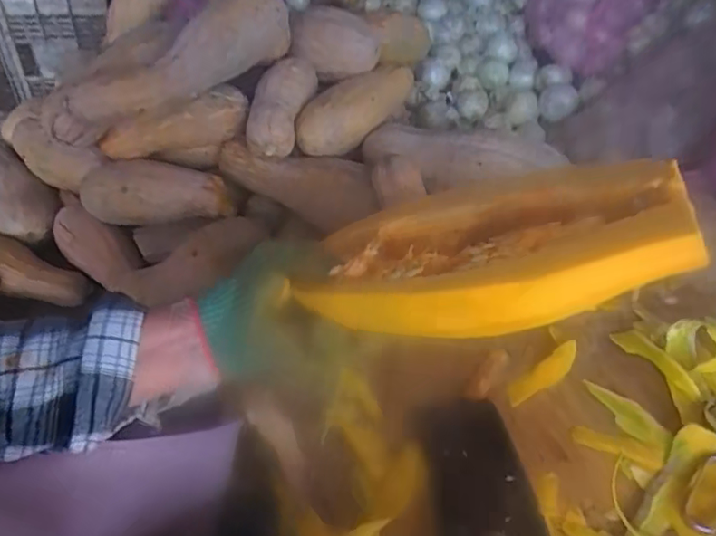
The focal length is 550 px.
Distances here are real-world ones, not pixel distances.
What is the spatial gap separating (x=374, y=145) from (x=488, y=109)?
0.63 meters

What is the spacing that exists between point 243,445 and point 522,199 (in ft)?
1.10

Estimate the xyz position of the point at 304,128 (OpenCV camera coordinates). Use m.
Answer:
(-0.102, -0.270, 1.053)

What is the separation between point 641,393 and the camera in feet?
1.87

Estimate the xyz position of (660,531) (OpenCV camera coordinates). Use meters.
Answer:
(0.256, 0.223, 0.463)

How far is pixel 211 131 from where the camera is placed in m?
1.06

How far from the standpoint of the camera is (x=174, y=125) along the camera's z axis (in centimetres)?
105.4

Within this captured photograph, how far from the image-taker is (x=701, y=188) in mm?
955

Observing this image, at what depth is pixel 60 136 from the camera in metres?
0.98

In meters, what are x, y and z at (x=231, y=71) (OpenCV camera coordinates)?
(-0.234, -0.364, 1.011)

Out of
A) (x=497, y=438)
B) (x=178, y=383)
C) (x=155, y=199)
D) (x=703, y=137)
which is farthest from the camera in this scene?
(x=703, y=137)

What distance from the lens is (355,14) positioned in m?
1.20

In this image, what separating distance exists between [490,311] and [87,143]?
3.256 feet

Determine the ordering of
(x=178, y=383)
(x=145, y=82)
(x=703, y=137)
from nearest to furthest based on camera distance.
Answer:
1. (x=178, y=383)
2. (x=145, y=82)
3. (x=703, y=137)

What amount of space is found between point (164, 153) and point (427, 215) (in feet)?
2.91

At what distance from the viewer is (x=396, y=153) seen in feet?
3.42

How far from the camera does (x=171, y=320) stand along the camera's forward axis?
1.245ft

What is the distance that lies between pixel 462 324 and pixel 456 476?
21.2cm

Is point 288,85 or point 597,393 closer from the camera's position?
point 597,393

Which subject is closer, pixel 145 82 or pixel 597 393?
pixel 597 393

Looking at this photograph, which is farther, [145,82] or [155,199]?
[155,199]

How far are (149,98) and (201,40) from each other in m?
0.20

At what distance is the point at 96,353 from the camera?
0.35 m
